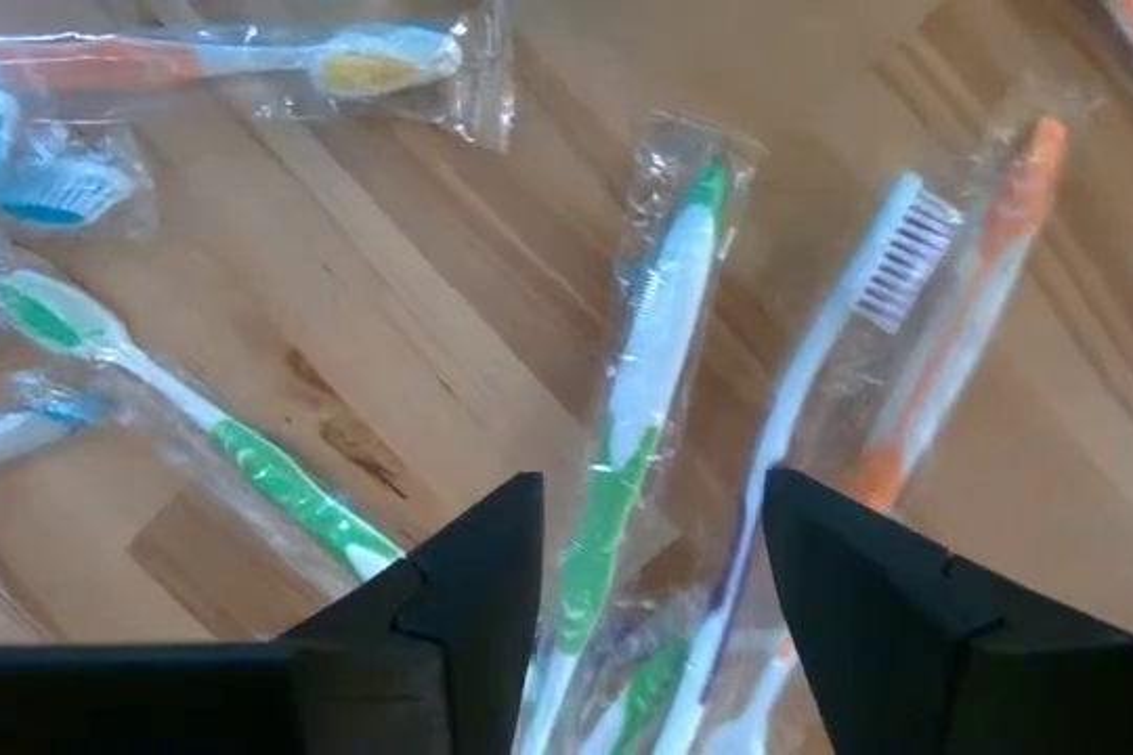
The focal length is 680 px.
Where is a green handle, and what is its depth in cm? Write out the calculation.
Position in the image: (267, 468)
Endpoints: (217, 426), (360, 547)
Apparent size = √((360 - 217)² + (547 - 426)²) = 187 px
Physical size ≈ 5.0 cm
Depth = focal length × physical size / apparent size = 680 × 5.0 / 187 = 18.2 cm
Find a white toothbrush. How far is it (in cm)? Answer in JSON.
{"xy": [915, 227], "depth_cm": 14.3}
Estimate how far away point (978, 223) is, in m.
0.145
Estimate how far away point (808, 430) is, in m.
0.159
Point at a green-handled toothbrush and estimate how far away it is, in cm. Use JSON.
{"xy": [45, 307], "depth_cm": 17.3}
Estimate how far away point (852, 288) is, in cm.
15.0
